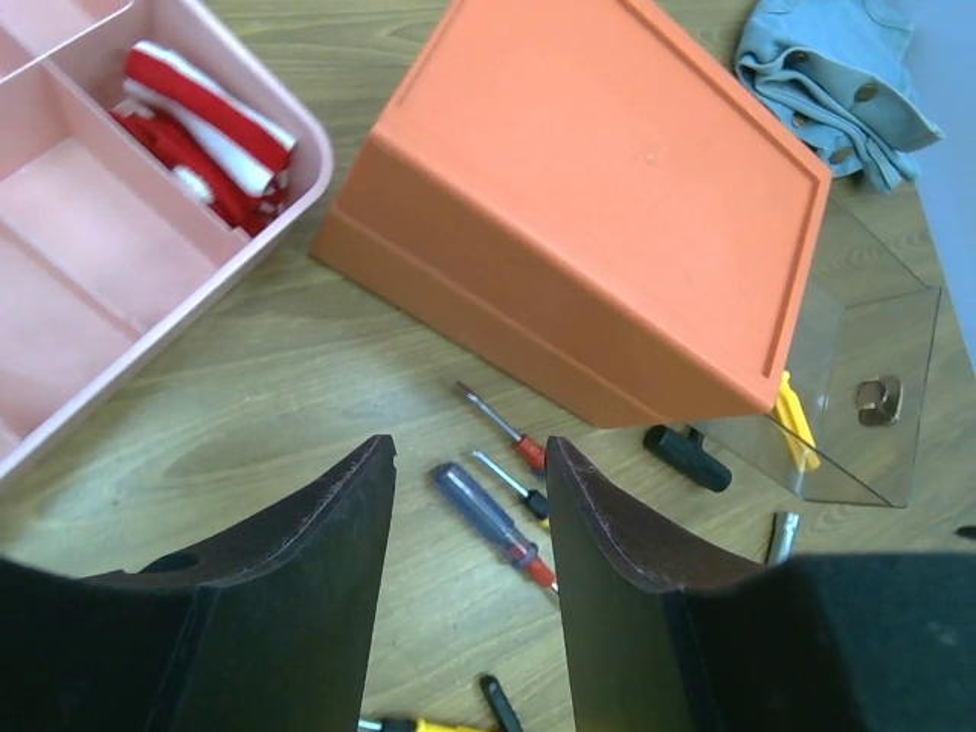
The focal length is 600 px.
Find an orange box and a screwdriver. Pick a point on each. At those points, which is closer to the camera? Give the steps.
Orange box: at (571, 191), depth ≈ 26.5 cm
Screwdriver: at (534, 453), depth ≈ 38.9 cm
Comparison: 26.5 < 38.9
Closer to the camera: orange box
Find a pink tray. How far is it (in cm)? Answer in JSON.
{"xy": [113, 258], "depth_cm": 30.9}
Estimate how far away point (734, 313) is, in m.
0.300
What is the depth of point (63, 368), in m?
0.293
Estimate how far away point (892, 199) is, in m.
0.646
